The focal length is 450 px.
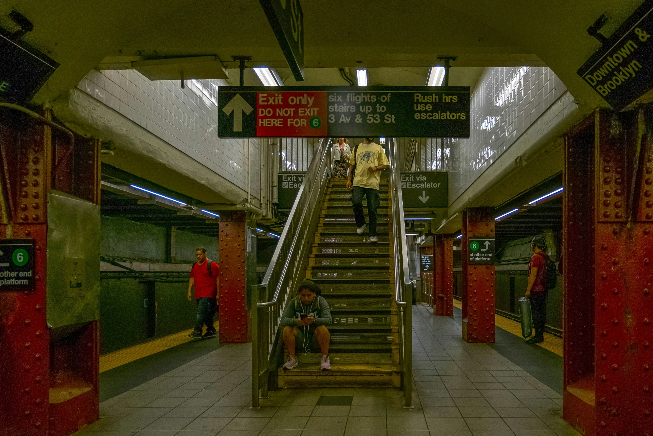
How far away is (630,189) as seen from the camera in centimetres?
342

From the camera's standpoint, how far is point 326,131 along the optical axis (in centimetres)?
451

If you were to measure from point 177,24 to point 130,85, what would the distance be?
3.86 feet

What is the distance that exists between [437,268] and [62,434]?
11115mm

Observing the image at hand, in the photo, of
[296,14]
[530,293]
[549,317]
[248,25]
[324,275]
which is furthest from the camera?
[549,317]

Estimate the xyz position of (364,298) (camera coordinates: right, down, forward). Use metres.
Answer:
(0.54, 1.15, 6.48)

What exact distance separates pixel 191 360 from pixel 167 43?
189 inches

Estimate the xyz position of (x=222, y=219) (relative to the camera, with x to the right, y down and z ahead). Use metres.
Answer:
(-1.96, 0.04, 8.51)

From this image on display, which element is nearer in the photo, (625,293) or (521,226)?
(625,293)

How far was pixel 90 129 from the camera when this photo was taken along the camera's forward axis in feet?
13.0

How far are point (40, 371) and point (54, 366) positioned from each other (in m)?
0.54

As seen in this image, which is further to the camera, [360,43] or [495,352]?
[495,352]

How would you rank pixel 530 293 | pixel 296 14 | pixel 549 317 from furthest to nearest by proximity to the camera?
pixel 549 317, pixel 530 293, pixel 296 14

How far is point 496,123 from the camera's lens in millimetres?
6703

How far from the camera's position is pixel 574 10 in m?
2.78

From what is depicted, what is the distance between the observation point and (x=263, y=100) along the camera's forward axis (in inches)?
177

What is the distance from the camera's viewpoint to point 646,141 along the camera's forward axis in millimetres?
3299

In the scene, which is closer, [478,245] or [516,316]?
[478,245]

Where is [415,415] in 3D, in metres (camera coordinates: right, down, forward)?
(0.82, 1.82, 4.15)

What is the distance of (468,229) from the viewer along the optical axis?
27.9 feet

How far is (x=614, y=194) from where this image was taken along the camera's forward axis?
136 inches

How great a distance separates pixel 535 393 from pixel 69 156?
5232 millimetres

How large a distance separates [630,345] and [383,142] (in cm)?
1015
